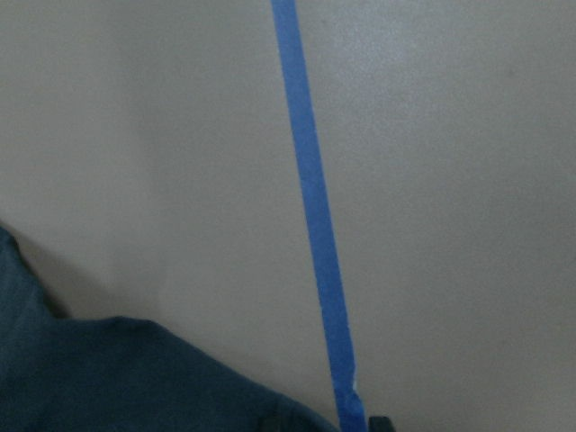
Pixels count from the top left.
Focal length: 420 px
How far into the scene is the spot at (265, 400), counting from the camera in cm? 16.2 cm
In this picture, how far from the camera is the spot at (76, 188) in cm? 19.1 cm
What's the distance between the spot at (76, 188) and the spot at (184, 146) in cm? 5.5 cm
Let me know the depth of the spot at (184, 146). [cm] 18.4 cm
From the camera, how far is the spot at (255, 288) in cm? 17.2 cm
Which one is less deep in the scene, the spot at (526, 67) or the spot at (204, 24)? the spot at (526, 67)
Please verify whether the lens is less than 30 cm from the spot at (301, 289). yes
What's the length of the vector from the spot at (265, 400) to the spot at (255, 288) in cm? 4.4 cm
